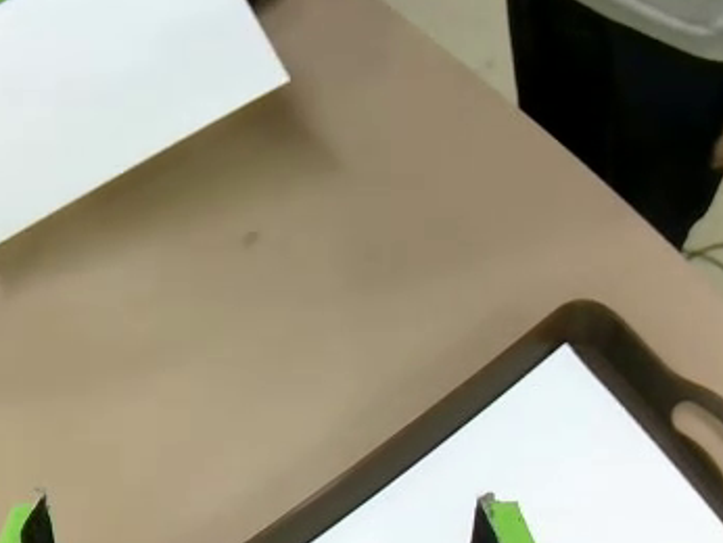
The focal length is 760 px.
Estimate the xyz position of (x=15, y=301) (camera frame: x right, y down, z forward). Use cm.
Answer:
(-29.4, 2.5, 59.6)

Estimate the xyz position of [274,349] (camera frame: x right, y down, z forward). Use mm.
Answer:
(-63, 57, 543)

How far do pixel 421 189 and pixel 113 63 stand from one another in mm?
251

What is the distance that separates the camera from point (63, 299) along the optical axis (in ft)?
1.930

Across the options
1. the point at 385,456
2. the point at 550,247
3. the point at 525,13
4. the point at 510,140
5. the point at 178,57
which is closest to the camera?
the point at 385,456

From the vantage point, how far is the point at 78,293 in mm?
590

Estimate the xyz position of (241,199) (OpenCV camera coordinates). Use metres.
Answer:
(-0.097, -0.059, 0.608)

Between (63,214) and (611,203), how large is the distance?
46.1cm

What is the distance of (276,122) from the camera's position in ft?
2.095

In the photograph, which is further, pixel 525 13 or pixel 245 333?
pixel 525 13

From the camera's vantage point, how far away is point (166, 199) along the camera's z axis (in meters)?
0.619

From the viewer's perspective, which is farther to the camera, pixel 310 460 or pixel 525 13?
pixel 525 13

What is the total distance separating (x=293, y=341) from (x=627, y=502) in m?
0.260

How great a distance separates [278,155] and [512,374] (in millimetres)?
269

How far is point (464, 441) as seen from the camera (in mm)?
488

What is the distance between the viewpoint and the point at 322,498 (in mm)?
461

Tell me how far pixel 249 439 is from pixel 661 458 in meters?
0.282

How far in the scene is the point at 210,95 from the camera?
52.3cm

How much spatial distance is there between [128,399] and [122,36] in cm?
26.8

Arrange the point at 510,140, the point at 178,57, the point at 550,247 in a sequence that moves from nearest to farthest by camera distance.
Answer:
the point at 178,57 → the point at 550,247 → the point at 510,140

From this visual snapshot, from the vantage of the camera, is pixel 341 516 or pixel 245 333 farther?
pixel 245 333

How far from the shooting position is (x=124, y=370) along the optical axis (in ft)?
1.812

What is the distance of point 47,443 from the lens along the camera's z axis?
53.2 cm
